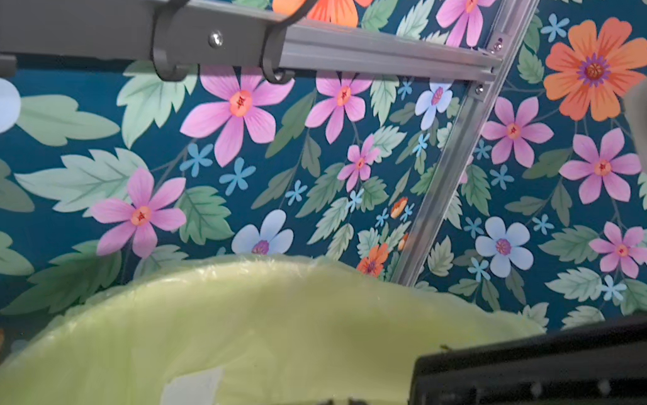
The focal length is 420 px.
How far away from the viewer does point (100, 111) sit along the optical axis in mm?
273

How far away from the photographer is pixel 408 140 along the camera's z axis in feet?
1.869

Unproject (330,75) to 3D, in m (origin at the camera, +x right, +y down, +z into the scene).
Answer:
(0.007, -0.113, 0.399)

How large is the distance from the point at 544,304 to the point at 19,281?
2.104 ft

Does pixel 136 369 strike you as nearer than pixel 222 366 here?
Yes

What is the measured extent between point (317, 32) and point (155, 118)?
0.131 metres

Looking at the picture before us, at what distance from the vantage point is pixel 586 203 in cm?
56.4

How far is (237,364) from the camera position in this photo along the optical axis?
0.270 metres

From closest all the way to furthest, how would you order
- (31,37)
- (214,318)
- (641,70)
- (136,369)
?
(31,37)
(136,369)
(214,318)
(641,70)

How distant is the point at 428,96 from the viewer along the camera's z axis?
547mm

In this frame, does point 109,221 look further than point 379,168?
No

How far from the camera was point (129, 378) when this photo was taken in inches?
8.79

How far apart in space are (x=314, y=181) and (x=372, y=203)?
145 millimetres

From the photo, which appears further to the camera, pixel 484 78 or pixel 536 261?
pixel 536 261

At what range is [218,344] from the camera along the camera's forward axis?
25.7cm

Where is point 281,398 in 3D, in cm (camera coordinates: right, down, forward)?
(-2.7, 12.1, 28.7)

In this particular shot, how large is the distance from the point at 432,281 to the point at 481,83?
13.44 inches

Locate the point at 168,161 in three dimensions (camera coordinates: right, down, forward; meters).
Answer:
(-0.117, -0.030, 0.329)

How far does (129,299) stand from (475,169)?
0.580m

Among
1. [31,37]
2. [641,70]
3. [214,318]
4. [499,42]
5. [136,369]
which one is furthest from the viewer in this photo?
[499,42]

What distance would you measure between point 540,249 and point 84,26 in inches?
24.42

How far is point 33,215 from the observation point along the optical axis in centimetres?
27.9

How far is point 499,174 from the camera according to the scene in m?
0.642
